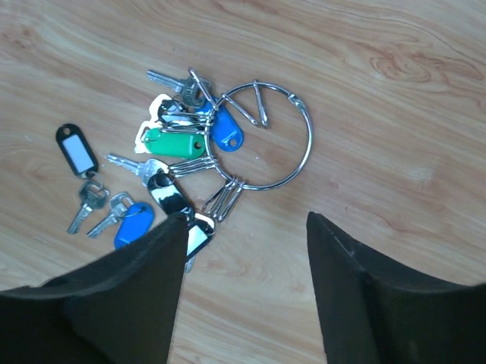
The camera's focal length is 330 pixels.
Input: In the wrist camera image, does the green tag at (184, 145) need to be moved right or left to be at the black-tagged key at (70, 136)?
Output: Left.
Input: The black-tagged key at (70, 136) is the destination. Which way should the blue tag at (226, 133) be pushed: left or right?
Output: Left.
Input: Horizontally in the image, is the blue tag at (226, 133) on the left or the right of the blue-tagged key at (139, 216)?
Output: Right.
Input: Check this for me: is the black-tagged key at (70, 136) narrower than 1 cm? Write 1 for yes and 0 for no.
Output: 0
Input: Within the camera frame, is the blue-tagged key at (139, 216) situated up or down from the green tag at (184, 145)?
Output: Down.
Input: To put the blue tag at (226, 133) at the blue-tagged key at (139, 216), which way in the frame must it move? Answer with up or down.
Output: Down.
